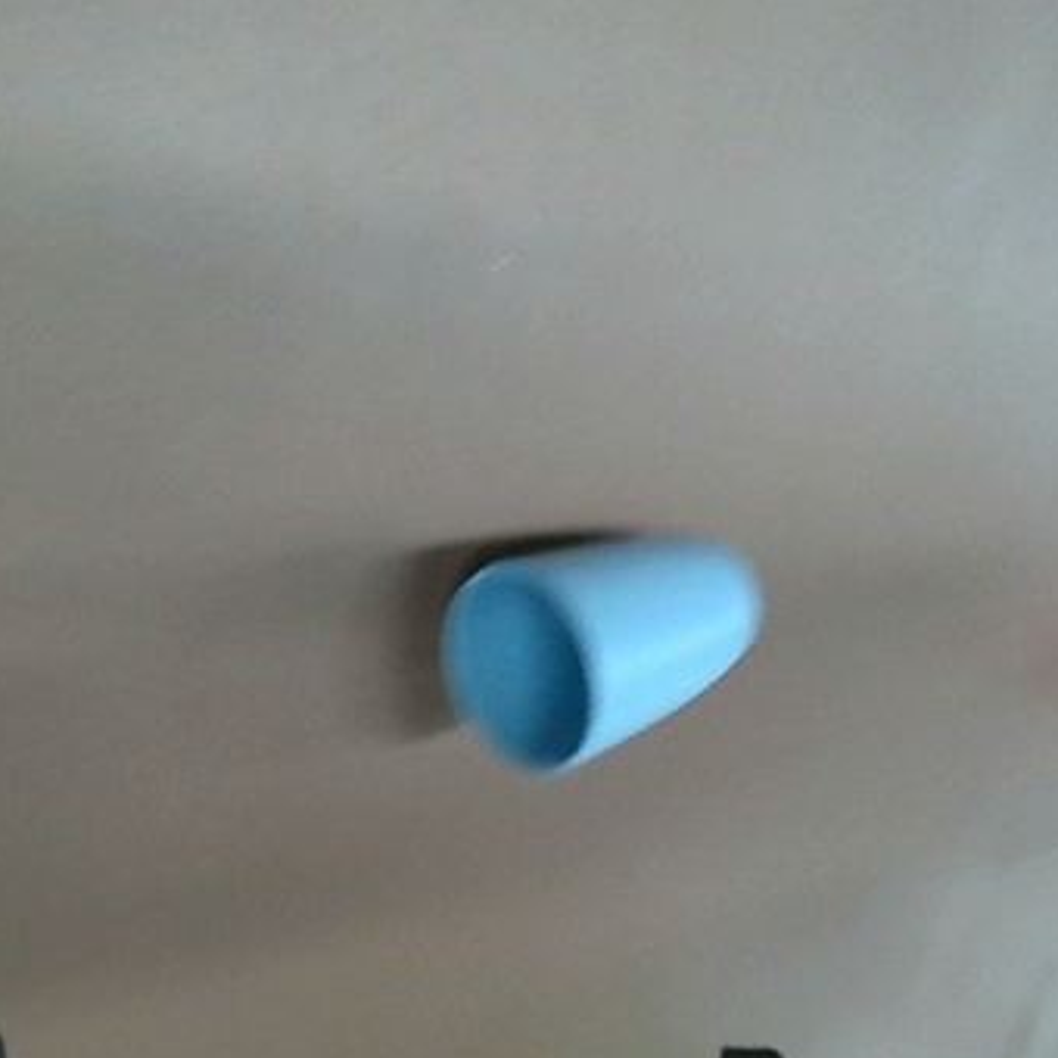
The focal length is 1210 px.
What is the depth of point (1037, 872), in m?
0.861
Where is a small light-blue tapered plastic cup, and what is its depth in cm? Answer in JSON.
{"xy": [627, 658], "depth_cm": 41.3}
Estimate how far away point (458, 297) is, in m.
0.403
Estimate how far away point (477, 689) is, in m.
0.451
